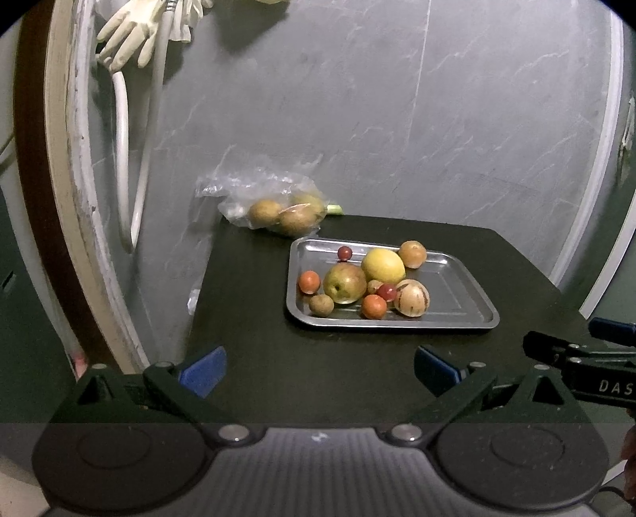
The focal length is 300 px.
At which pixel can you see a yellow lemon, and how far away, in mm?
(382, 265), 396 mm

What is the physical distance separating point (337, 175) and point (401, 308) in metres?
0.338

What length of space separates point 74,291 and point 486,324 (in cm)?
75.3

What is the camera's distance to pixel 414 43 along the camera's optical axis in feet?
1.432

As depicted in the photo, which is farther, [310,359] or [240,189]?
[240,189]

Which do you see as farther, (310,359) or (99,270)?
(99,270)

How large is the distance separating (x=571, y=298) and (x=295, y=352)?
4.571ft

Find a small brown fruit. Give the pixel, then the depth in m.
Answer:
(321,305), 0.348 m

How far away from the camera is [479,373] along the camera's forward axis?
8.8cm

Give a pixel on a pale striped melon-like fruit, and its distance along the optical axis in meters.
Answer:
(412,297), 0.361 meters

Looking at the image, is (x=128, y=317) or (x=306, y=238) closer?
(x=306, y=238)

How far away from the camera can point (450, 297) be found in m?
0.430

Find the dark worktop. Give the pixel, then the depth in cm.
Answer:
[254,318], 34.5 cm

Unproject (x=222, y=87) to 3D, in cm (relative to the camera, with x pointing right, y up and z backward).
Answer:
(-18.8, 35.2, -44.0)

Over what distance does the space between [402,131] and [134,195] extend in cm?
58.4

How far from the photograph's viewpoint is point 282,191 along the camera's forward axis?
1.687 ft

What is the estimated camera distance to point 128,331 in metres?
0.594

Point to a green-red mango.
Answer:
[344, 283]

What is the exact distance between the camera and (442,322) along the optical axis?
362mm

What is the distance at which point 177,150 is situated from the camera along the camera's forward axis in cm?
49.0

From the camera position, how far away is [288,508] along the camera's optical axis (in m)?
0.037

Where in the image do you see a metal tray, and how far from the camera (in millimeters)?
[469,294], 441 millimeters

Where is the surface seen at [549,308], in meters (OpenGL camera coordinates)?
(0.433, -0.058, -0.446)
